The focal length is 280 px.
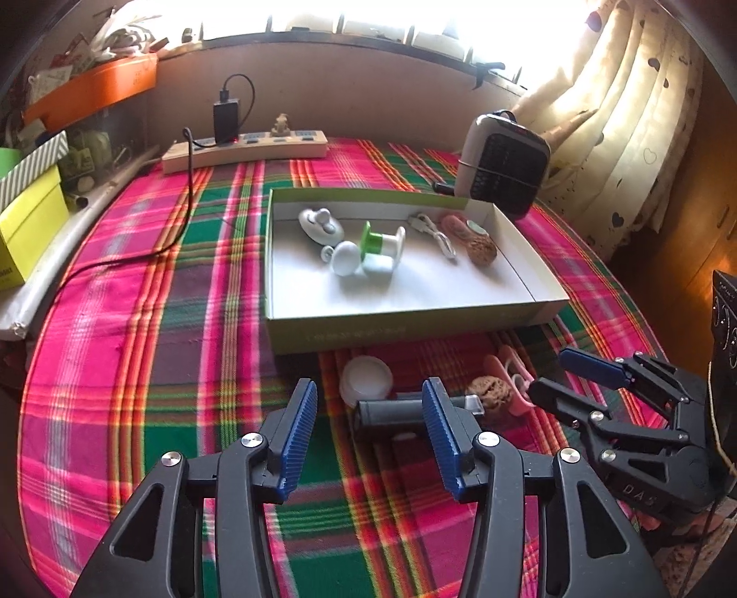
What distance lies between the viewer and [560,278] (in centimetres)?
28.7

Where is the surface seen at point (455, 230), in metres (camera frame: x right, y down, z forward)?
(0.089, -0.084, 0.272)

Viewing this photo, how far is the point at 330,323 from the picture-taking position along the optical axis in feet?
0.484

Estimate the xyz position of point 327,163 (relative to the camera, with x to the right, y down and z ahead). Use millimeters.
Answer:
(-58, -209, 358)

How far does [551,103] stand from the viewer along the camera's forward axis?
1.303ft

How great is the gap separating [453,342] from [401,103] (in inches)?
20.51

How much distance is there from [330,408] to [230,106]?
40.3 cm

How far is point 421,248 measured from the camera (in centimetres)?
25.5

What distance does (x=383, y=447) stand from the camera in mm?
140

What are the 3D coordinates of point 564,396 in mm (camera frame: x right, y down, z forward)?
(110, 47, 126)

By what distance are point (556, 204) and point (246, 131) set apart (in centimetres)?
80.4

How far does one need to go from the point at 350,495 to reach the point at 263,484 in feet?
0.254

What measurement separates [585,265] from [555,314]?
8.19 inches

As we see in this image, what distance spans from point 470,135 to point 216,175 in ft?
1.065

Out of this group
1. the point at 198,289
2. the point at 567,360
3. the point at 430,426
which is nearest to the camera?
the point at 430,426

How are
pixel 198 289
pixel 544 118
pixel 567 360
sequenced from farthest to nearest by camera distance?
pixel 544 118
pixel 198 289
pixel 567 360

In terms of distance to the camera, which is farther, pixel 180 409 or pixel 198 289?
pixel 198 289

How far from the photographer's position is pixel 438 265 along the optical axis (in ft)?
0.804

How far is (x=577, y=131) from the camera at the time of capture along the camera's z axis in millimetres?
436

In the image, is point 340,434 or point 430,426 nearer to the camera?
point 430,426

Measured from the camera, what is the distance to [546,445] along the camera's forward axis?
151 mm

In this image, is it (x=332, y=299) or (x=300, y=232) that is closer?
(x=332, y=299)

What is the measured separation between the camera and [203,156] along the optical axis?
306 mm
